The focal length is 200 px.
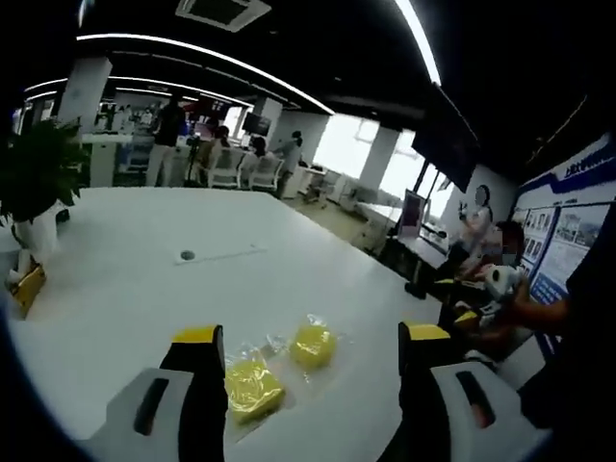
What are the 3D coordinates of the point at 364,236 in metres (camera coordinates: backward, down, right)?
(-3.913, 0.100, 1.028)

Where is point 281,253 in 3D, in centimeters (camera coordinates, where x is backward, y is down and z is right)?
(-64.7, 7.2, -9.7)

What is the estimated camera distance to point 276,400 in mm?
208

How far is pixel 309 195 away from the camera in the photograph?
4.964 m

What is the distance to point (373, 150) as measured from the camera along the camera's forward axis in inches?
191.77

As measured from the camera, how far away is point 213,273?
0.439m

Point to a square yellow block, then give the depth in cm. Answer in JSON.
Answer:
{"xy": [252, 385], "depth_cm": 20.5}

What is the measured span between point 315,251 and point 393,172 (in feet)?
15.148

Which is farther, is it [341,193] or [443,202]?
[341,193]

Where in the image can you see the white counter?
(115, 279)

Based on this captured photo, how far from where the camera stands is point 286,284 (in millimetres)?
512

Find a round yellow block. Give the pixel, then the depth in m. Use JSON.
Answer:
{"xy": [313, 345], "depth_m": 0.311}

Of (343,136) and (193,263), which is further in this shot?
(343,136)

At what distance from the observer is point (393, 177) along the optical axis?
4633 millimetres

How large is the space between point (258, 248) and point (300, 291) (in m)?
0.209

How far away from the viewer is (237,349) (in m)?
0.286

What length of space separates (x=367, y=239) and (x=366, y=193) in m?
1.621

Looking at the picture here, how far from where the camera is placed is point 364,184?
16.622 feet

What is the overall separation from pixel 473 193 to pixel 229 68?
21.245ft

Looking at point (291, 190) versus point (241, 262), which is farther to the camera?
point (291, 190)
